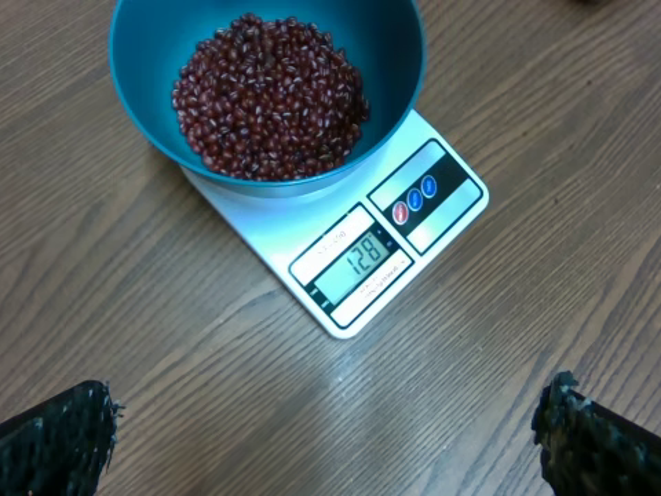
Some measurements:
Ranking the point at x=618, y=324 and the point at x=171, y=135 by depth, the farther comes out as the point at x=618, y=324.
From the lens, the point at x=131, y=393 is about 283 millimeters away.
Measured from the camera, the point at x=448, y=247 is 321 millimeters away.
The point at x=120, y=452 is at a depth of 274 millimeters.
The camera sees the point at x=277, y=363 at a depth of 293 millimeters.
The estimated depth of the point at x=168, y=239 from the camera is 309 millimeters.
The distance of the point at x=171, y=135 from the point at x=120, y=452 is about 196 millimeters.
